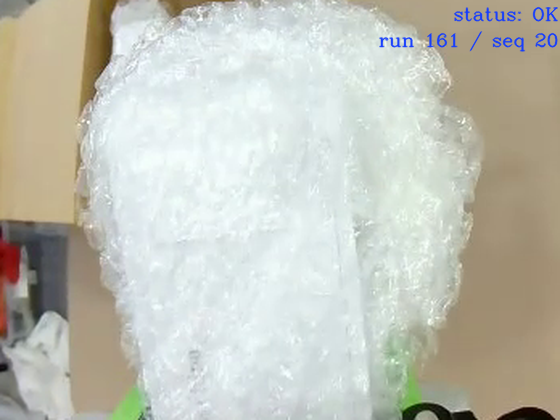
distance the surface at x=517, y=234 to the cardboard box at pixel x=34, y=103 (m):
0.482
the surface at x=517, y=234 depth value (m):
0.480
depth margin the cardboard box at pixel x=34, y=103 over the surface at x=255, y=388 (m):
0.450
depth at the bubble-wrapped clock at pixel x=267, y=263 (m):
0.102
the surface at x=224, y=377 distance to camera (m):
0.107
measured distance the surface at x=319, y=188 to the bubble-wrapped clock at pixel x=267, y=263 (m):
0.016
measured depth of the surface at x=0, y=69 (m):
0.614
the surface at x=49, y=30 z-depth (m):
0.556
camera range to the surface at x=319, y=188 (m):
0.099
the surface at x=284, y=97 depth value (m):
0.097
